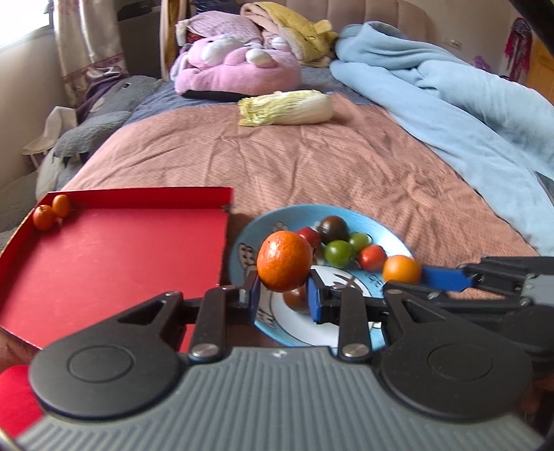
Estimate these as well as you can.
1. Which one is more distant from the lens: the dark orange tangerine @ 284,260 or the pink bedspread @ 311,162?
the pink bedspread
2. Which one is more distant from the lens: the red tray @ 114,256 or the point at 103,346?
the red tray @ 114,256
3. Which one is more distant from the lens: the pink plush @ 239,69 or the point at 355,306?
the pink plush @ 239,69
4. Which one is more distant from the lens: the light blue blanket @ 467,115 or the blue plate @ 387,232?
the light blue blanket
